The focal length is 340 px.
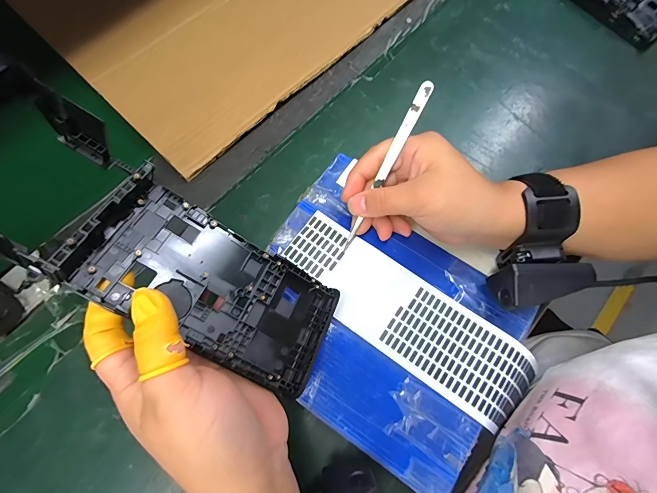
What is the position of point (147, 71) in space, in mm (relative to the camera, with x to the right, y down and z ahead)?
(-184, -178, 348)

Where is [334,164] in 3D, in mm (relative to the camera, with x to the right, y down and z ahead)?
(5, -74, 308)

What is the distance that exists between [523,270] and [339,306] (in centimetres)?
13.3

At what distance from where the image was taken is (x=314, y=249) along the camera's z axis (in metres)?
0.28

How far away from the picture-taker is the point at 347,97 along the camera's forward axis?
13.36 inches

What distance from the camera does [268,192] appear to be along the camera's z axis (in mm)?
307

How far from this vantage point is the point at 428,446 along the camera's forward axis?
23.8 centimetres

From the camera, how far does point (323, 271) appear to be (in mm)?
273

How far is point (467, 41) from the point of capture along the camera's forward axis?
366 mm

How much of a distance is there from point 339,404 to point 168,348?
5.51 inches

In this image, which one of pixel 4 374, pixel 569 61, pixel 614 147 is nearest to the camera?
pixel 4 374

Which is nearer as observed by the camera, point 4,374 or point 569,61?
point 4,374

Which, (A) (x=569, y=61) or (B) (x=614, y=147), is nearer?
(B) (x=614, y=147)

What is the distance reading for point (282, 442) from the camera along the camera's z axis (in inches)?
7.13

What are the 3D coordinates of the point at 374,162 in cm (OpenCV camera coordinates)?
(3.4, -6.1, 25.1)

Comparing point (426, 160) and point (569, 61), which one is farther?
point (569, 61)

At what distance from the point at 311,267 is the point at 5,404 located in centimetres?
24.8

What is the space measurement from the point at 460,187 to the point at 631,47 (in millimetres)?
329

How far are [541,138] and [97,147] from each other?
1.204ft

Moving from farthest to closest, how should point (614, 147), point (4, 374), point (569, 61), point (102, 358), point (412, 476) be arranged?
point (569, 61) → point (614, 147) → point (4, 374) → point (412, 476) → point (102, 358)

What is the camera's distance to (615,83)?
356 millimetres

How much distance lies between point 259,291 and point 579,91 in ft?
1.24

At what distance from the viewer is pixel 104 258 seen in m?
0.18
